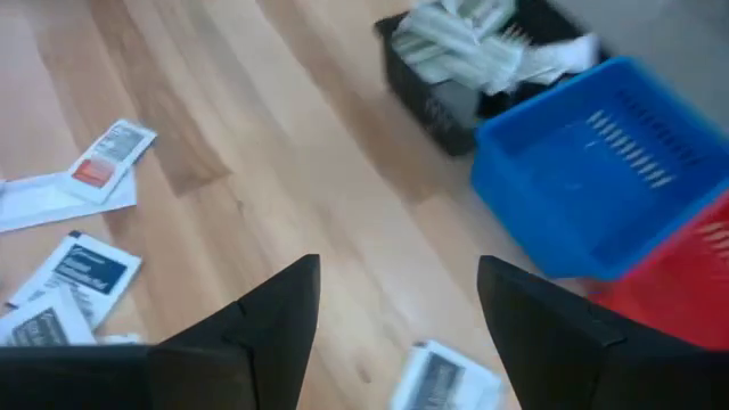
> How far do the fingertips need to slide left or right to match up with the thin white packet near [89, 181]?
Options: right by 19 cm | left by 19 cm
left by 19 cm
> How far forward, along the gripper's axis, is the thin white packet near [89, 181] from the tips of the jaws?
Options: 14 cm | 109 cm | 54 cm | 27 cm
14 cm
